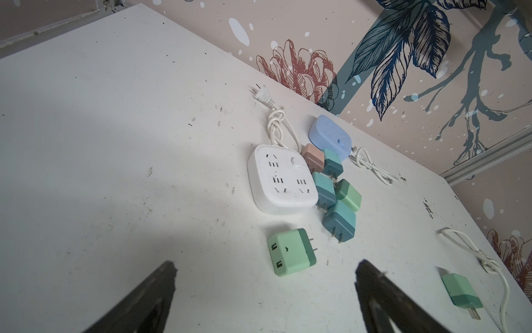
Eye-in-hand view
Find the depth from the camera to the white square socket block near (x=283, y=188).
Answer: 25.2 centimeters
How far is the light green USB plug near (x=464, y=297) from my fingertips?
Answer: 44.9 centimeters
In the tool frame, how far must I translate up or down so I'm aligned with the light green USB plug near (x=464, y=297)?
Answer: down: 25.3 centimeters
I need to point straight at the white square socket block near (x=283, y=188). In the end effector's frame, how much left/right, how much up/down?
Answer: right: 2.8 centimeters / down: 5.4 centimeters
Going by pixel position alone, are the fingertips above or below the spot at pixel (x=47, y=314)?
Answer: above
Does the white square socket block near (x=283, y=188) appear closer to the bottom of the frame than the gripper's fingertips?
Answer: no
